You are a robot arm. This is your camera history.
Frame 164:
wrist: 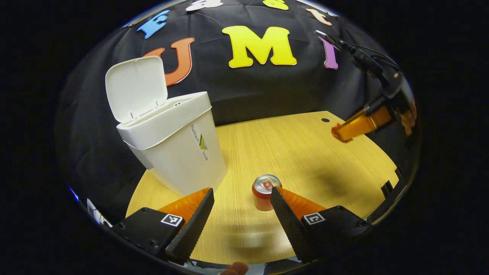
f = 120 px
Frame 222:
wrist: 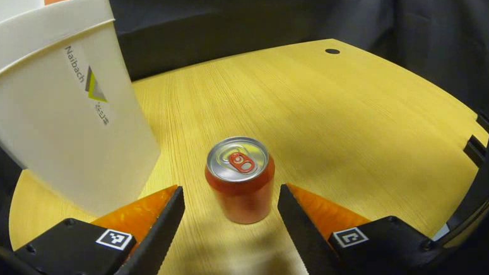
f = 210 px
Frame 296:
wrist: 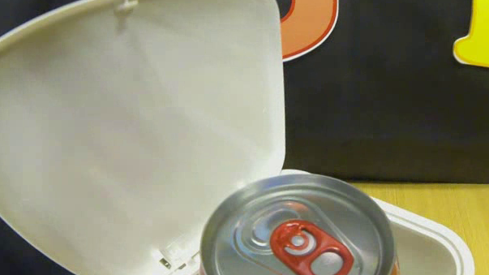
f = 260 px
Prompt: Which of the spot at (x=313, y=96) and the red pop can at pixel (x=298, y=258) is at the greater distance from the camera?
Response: Probably the spot at (x=313, y=96).

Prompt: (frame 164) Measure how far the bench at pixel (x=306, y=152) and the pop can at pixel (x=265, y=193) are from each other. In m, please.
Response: Just about 0.283 metres.

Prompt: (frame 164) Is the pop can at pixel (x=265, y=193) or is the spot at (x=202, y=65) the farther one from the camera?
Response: It's the spot at (x=202, y=65).

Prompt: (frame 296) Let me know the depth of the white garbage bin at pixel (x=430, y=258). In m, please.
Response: Approximately 0.131 metres.

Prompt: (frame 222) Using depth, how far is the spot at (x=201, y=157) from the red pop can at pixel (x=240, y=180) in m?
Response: Close to 0.163 metres.

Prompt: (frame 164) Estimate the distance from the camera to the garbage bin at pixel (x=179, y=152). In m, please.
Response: That's 0.188 metres.

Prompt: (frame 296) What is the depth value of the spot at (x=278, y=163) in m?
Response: Depth: 0.215 metres.

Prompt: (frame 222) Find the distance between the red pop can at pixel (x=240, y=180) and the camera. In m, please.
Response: That's 0.147 metres.

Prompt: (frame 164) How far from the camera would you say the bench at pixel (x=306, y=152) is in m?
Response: About 0.399 metres.

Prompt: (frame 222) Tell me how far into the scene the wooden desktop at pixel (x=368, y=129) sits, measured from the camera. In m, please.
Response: The camera is 0.312 metres from the wooden desktop at pixel (x=368, y=129).

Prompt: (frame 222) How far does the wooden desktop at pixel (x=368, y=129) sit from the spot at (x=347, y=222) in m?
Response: roughly 0.280 metres

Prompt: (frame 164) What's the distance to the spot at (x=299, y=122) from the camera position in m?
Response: Close to 0.599 metres.

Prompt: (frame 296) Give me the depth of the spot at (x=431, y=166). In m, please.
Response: Maybe 0.399 metres.

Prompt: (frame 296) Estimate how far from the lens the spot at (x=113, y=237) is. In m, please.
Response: Looks like 0.135 metres.

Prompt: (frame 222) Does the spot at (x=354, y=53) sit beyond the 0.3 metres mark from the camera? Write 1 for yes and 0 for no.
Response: 1

